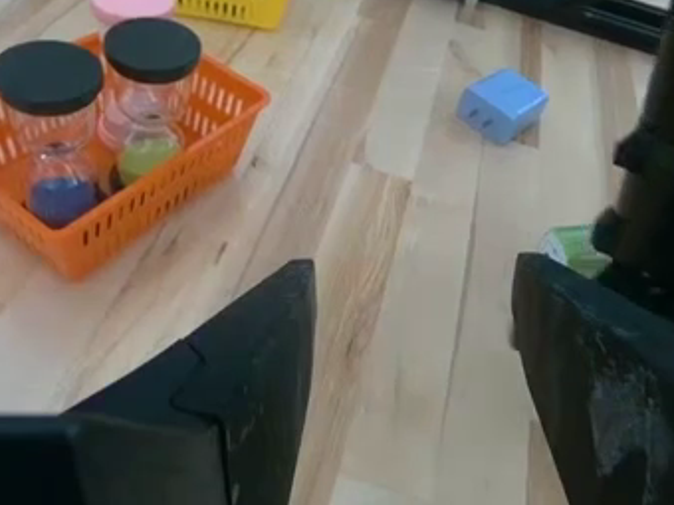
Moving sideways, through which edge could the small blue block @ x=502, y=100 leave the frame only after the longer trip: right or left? left
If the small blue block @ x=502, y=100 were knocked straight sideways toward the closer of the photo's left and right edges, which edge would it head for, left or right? right
